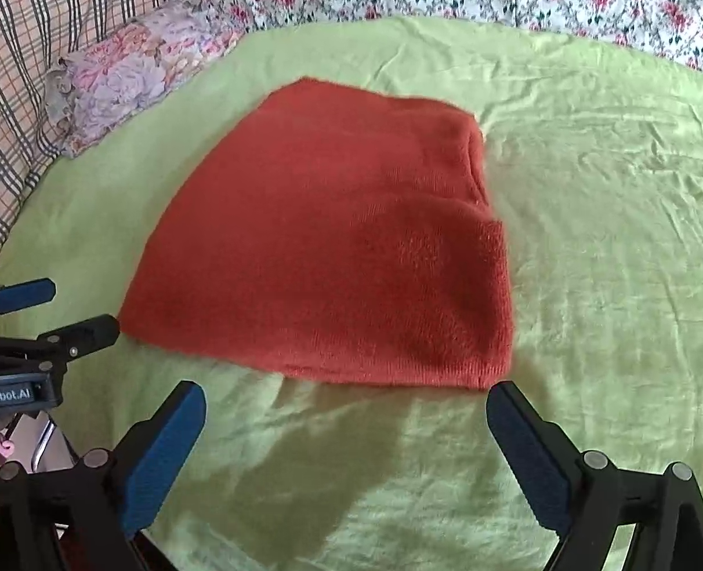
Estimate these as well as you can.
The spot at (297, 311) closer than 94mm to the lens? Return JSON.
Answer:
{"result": false}
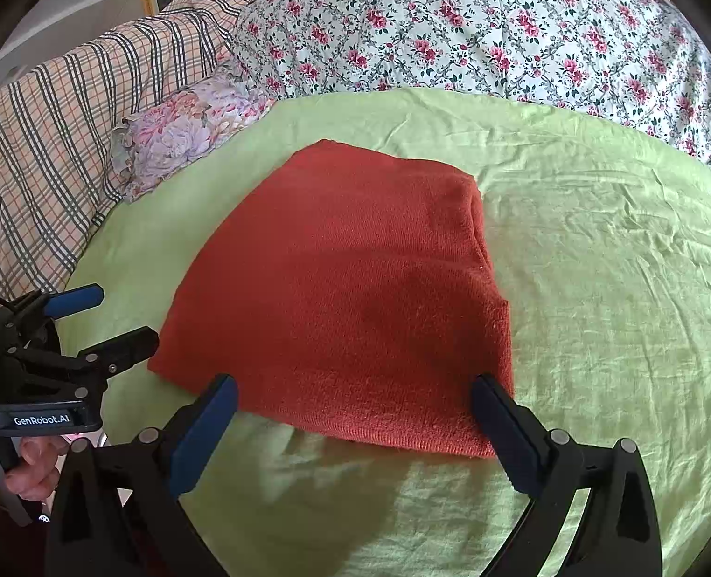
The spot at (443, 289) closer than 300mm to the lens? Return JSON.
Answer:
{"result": true}
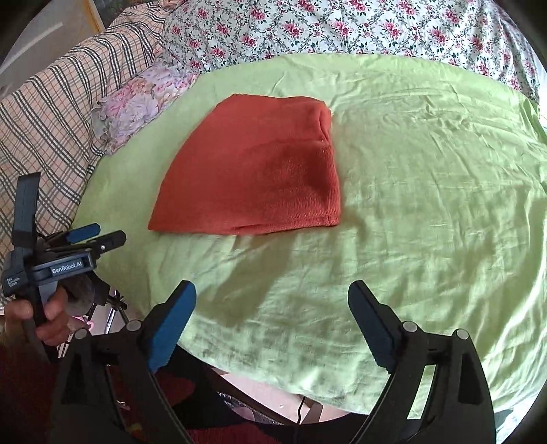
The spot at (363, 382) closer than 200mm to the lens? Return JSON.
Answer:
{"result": true}
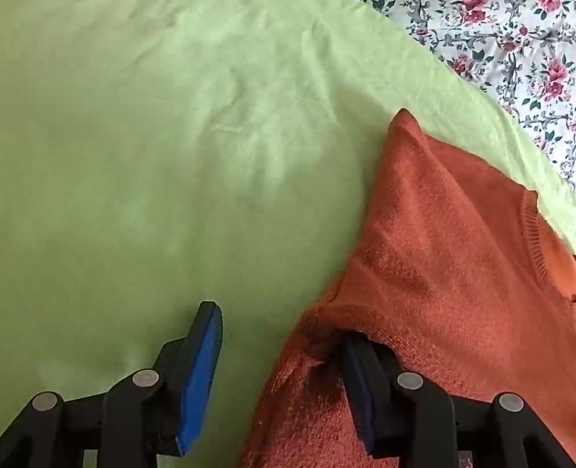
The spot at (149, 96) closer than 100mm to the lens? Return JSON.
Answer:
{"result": false}
